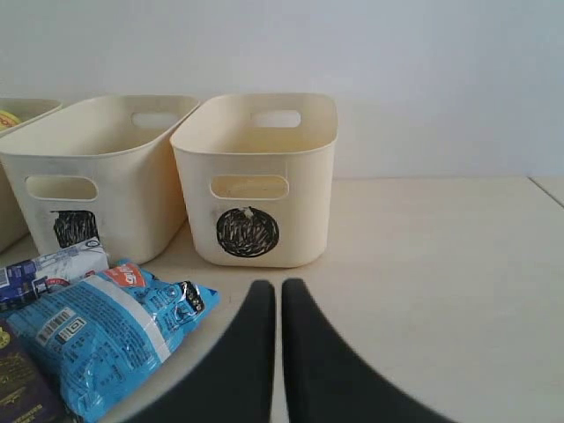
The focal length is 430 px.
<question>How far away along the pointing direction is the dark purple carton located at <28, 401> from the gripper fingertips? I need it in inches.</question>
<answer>Estimated 5.2 inches.</answer>
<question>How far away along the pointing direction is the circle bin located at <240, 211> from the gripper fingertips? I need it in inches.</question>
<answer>Estimated 12.3 inches.</answer>
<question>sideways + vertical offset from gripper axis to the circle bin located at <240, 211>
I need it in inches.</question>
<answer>The in-plane displacement from the gripper axis to the circle bin located at <240, 211> amounts to 1.5 inches to the left and 4.1 inches down.</answer>
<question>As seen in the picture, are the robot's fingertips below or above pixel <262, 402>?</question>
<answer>The robot's fingertips appear above pixel <262, 402> in the picture.</answer>
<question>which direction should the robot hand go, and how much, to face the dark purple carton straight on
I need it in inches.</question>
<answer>That's 6.7 inches to the left and 6.5 inches down.</answer>
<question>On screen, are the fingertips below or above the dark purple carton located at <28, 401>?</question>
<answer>The fingertips appear above the dark purple carton located at <28, 401> in the image.</answer>
